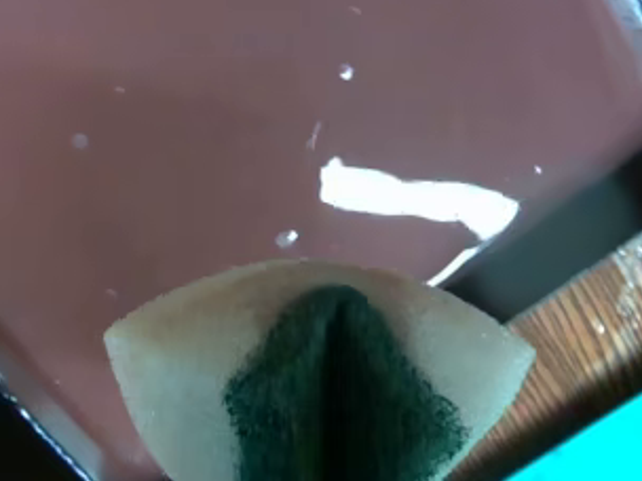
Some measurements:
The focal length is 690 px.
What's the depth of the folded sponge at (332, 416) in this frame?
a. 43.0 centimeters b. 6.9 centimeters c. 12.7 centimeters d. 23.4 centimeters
b
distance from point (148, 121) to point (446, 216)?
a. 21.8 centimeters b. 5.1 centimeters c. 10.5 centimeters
c
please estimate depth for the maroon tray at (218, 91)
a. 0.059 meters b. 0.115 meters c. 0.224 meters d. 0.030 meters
c
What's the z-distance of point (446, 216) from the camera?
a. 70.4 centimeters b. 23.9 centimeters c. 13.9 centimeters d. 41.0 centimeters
b
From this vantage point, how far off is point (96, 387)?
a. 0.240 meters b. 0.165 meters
a
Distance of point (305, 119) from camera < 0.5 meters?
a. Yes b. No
a
